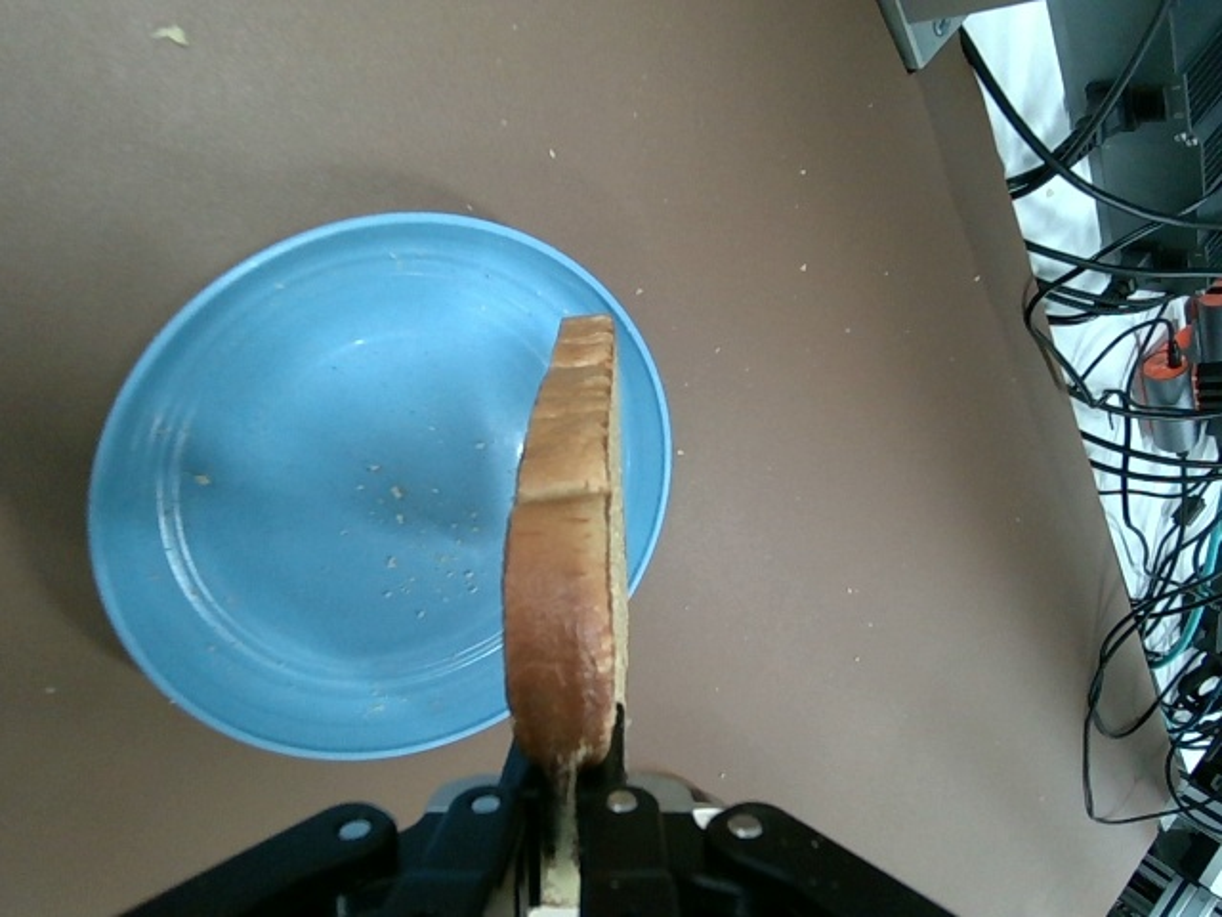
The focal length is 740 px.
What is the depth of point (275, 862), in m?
0.10
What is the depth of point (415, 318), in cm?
25.3
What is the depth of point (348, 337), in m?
0.24
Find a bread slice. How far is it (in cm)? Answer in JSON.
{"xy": [568, 575], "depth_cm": 11.4}
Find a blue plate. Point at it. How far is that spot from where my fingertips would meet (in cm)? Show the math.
Where the fingertips would meet: at (570, 746), depth ≈ 16.4 cm
Blue plate: at (287, 497), depth ≈ 25.1 cm
Ahead = object depth − fingertip depth = 25.1 − 16.4 = 8.7 cm
Right of the fingertips ≈ -10.2 cm
Down from the fingertips ≈ -5.2 cm
Distance = √(ahead² + right² + down²) = √(8.7² + (-10.2)² + (-5.2)²) = 14.4 cm
